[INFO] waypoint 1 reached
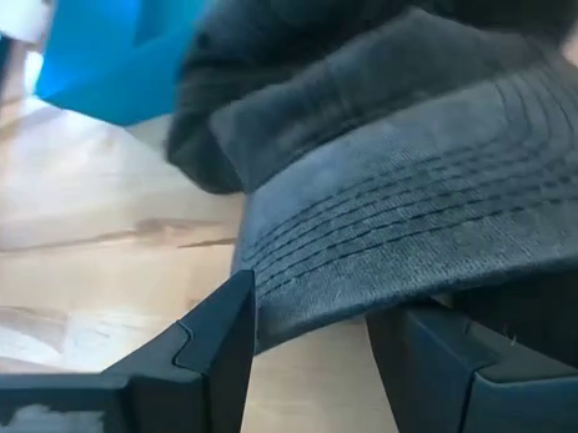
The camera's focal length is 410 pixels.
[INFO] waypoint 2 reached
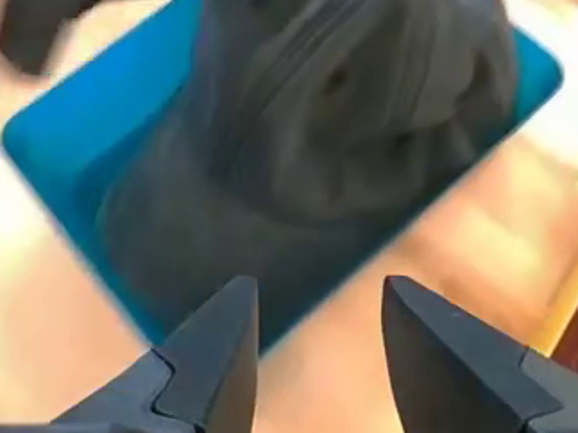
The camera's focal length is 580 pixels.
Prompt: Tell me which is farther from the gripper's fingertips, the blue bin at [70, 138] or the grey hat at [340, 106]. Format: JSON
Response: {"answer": "blue bin"}

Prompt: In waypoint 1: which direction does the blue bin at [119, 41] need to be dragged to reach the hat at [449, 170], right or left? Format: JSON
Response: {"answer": "right"}

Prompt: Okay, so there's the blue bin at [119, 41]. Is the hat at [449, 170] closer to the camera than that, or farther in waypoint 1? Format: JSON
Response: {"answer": "closer"}

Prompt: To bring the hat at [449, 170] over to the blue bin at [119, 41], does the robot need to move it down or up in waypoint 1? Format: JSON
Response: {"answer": "up"}

